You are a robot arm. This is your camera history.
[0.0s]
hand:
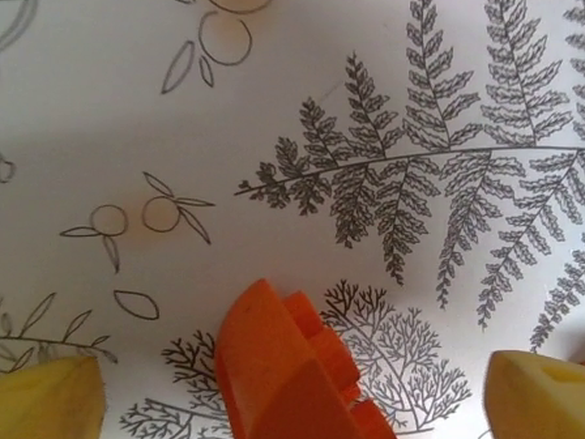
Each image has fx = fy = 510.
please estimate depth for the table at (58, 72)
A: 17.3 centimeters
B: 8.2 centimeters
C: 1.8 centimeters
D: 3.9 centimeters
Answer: B
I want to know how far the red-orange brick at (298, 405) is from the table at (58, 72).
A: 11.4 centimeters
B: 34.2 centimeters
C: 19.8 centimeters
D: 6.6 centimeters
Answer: D
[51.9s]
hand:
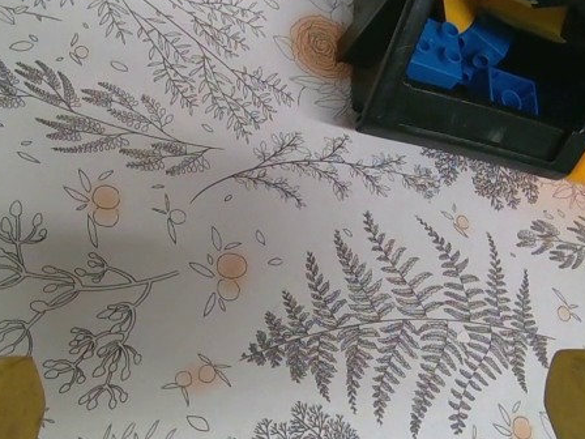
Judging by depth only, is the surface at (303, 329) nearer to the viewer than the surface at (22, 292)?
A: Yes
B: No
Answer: B
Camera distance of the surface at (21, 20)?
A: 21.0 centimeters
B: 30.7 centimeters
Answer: A
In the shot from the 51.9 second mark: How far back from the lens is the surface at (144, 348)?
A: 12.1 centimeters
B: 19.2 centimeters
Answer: B
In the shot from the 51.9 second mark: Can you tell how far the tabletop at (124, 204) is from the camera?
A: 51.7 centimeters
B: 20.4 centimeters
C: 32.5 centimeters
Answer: B
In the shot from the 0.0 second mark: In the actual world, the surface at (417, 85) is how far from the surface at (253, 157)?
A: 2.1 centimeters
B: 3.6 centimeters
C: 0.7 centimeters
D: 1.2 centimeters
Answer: B
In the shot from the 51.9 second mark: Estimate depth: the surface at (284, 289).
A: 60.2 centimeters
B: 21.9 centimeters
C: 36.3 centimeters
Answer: B
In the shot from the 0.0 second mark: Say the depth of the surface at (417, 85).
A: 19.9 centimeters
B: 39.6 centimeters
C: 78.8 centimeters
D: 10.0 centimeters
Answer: D
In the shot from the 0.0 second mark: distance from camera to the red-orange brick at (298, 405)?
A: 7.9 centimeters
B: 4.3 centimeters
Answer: A
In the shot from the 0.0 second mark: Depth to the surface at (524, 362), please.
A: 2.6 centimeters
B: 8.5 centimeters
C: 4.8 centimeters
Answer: B
